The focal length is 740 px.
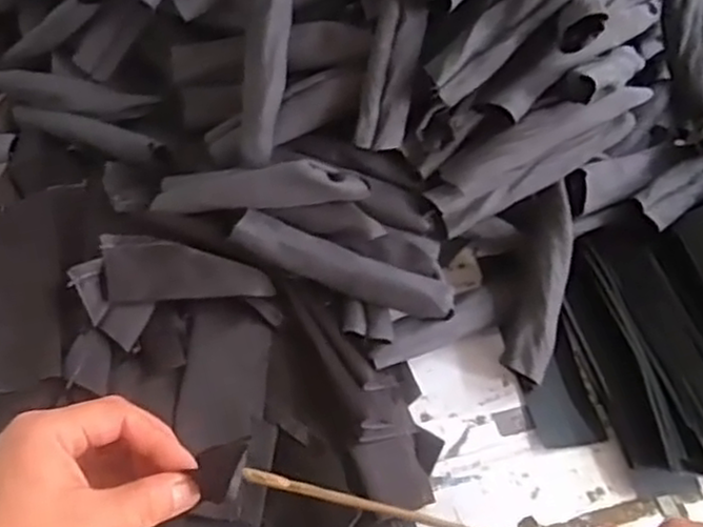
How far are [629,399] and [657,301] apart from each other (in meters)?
0.071

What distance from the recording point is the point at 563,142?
0.528 m

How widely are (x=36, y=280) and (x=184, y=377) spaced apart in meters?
0.121

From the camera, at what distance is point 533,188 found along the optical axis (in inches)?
21.16

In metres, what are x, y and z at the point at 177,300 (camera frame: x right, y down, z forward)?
(-0.116, 0.025, 0.483)

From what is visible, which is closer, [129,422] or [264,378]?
[129,422]

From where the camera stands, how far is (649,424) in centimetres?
50.7

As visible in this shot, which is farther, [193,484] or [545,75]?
[545,75]

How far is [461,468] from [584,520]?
0.264ft

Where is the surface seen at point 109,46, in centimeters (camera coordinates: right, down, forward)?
(-18.7, -16.8, 55.2)

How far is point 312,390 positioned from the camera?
18.79 inches

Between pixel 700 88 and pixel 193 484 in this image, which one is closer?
pixel 193 484

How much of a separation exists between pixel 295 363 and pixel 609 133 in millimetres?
268

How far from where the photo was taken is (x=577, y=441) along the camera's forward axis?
0.518 metres

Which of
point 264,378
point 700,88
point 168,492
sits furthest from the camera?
point 700,88

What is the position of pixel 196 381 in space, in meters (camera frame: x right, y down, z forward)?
(-0.100, 0.075, 0.467)

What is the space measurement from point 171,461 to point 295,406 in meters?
0.132

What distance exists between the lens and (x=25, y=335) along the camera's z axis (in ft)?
1.484

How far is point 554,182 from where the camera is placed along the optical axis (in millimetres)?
542

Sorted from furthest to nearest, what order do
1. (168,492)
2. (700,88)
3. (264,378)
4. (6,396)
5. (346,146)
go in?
(700,88) → (346,146) → (264,378) → (6,396) → (168,492)

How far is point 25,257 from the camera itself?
0.484 meters

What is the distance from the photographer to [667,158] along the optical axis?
56.8 centimetres

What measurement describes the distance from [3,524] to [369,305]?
0.279m
